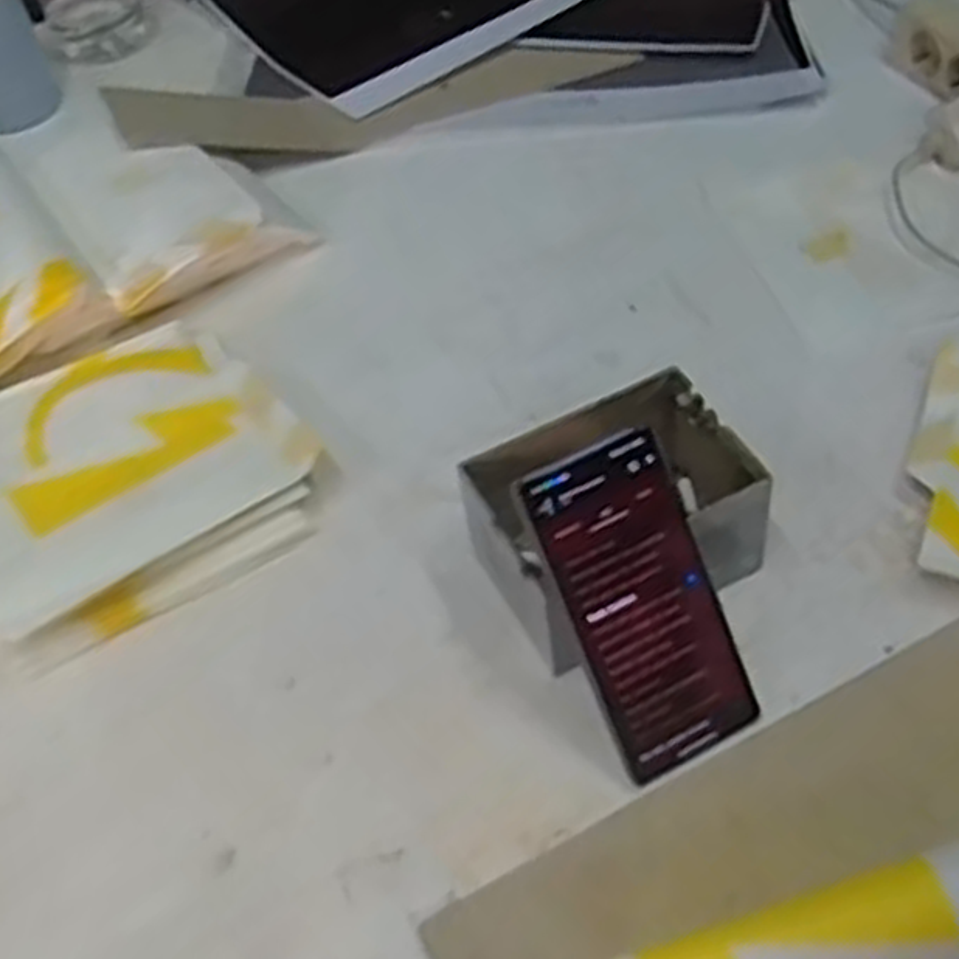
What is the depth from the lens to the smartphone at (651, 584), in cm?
55.7
